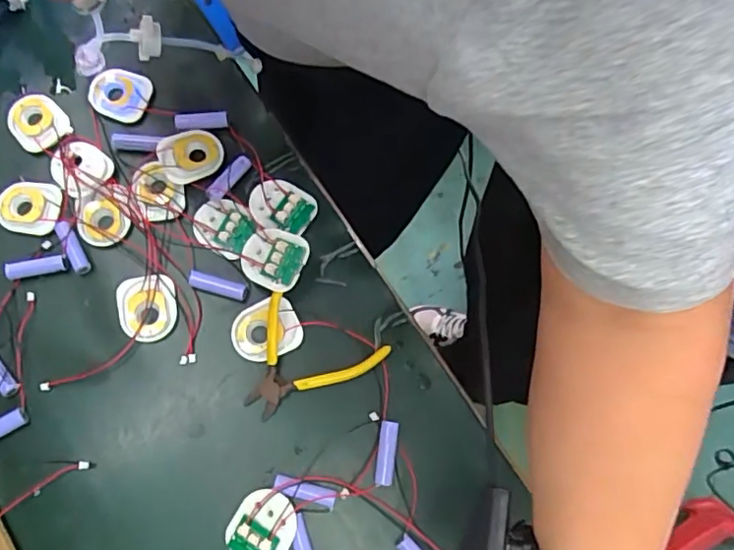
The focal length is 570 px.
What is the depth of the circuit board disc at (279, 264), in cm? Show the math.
Edges: (244, 243), (302, 271)
True size ≈ 5.3 cm
Apparent size = sqrt((302 - 244)^2 + (271 - 243)^2) = 64 px
Distance from the camera = focal length * true size / apparent size = 570 * 5.3 / 64 = 47.2 cm
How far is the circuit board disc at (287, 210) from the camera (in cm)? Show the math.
Edges: (248, 198), (317, 213)
True size ≈ 6.3 cm
Apparent size = sqrt((317 - 248)^2 + (213 - 198)^2) = 71 px
Distance from the camera = focal length * true size / apparent size = 570 * 6.3 / 71 = 50.6 cm
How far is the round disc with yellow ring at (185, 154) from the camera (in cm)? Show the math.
Edges: (156, 156), (224, 156)
True size ≈ 6.4 cm
Apparent size = 224 - 156 = 68 px
Distance from the camera = focal length * true size / apparent size = 570 * 6.4 / 68 = 53.6 cm
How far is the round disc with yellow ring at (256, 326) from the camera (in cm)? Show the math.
Edges: (232, 345), (297, 316)
True size ≈ 6.1 cm
Apparent size = sqrt((297 - 232)^2 + (345 - 316)^2) = 71 px
Distance from the camera = focal length * true size / apparent size = 570 * 6.1 / 71 = 49.0 cm
